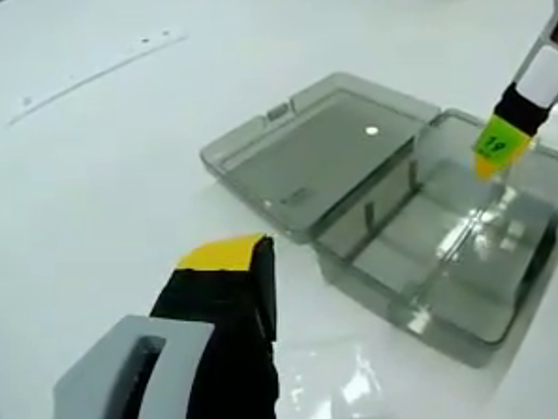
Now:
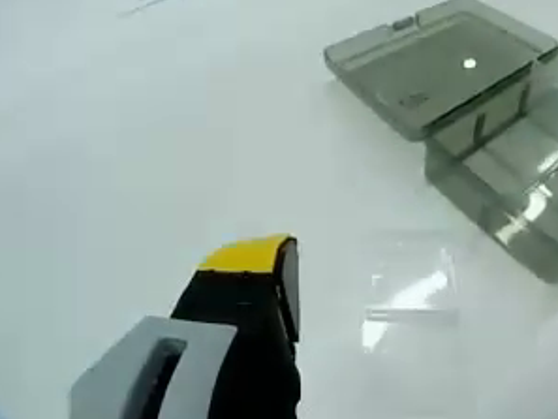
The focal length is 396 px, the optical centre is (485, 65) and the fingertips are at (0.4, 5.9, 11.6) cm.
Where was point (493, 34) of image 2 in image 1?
[372, 110]
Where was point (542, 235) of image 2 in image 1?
[454, 327]
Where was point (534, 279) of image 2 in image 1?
[459, 366]
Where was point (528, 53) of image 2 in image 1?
[411, 126]
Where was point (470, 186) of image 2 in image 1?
[368, 285]
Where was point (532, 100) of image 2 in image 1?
[422, 175]
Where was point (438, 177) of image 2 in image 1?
[335, 277]
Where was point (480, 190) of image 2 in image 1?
[377, 289]
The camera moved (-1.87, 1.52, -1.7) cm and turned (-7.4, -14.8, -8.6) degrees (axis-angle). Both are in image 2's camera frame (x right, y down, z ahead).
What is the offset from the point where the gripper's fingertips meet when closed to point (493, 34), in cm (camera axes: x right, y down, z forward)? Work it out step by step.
Same point in image 1: (372, 110)
Lens distortion: too large to triangulate
Estimated depth ≈ 36.1 cm
Right of the camera = (x − centre x) × depth / focal length = (493 − 485) × 36.1 / 396 = 0.7 cm
Down from the camera = (y − centre y) × depth / focal length = (34 − 65) × 36.1 / 396 = -2.8 cm
Offset = (right, down, depth) − fingertips = (0.7, -2.8, 36.1) − (0.4, 5.9, 11.6) = (0.3, -8.7, 24.5) cm
Is that point where the fingertips would close? no
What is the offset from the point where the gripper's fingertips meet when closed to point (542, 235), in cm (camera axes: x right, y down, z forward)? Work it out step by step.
Same point in image 1: (454, 327)
Lens distortion: too large to triangulate
Estimated depth ≈ 18.5 cm
Right of the camera ≈ 2.8 cm
Down from the camera ≈ 8.6 cm
Offset = (right, down, depth) − fingertips = (2.8, 8.6, 18.5) − (0.4, 5.9, 11.6) = (2.4, 2.7, 6.9) cm
Is that point where the fingertips would close? no
